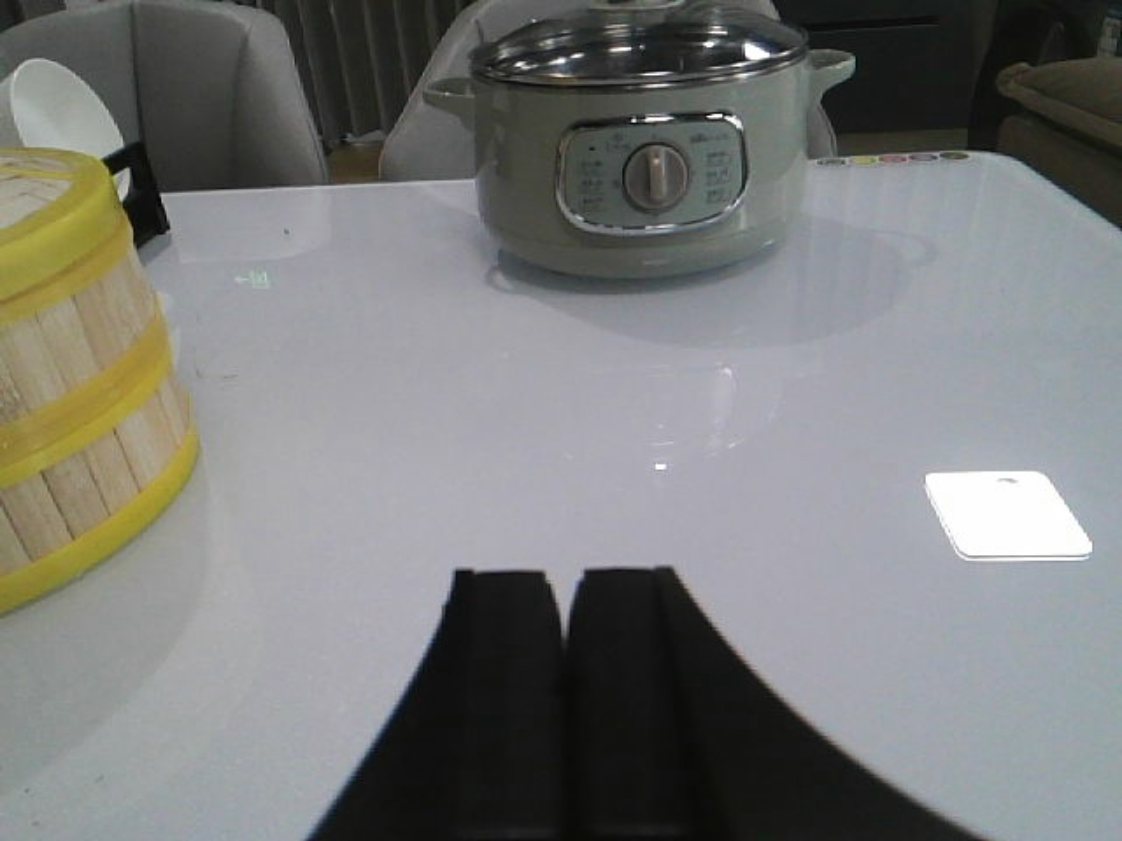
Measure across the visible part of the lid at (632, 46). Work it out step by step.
Physical span: about 23.4 cm
Opposite edges: (473, 57), (805, 35)
Span in the image = sqrt((805 - 473)^2 + (57 - 35)^2) = 333 px
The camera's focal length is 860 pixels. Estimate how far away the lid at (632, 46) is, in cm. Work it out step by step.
Distance from the camera = focal length * physical span / span in the image = 860 * 23.4 / 333 = 60.4 cm
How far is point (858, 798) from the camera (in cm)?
7.0
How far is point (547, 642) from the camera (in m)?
0.098
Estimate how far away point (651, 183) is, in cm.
53.6
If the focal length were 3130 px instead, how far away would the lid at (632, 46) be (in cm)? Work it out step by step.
Distance from the camera = focal length * physical span / span in the image = 3130 * 23.4 / 333 = 219.9 cm
